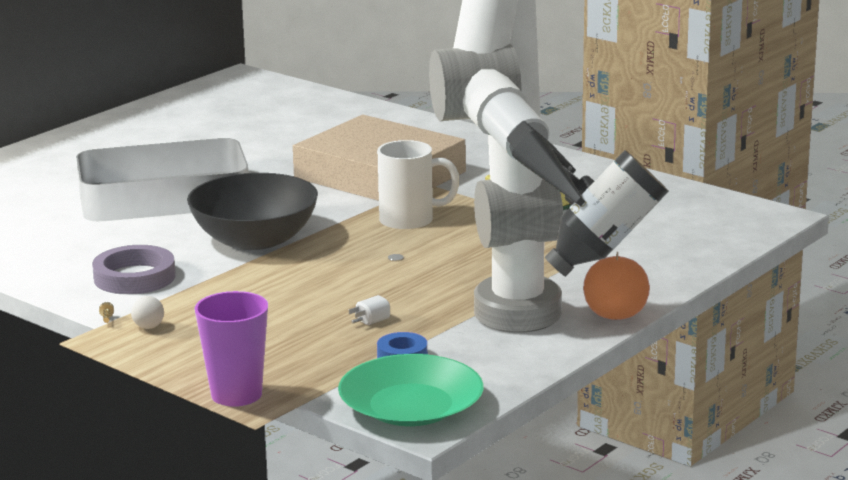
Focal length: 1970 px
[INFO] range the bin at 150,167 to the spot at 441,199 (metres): 0.45
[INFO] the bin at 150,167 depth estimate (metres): 2.83
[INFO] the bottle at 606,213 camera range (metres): 1.98
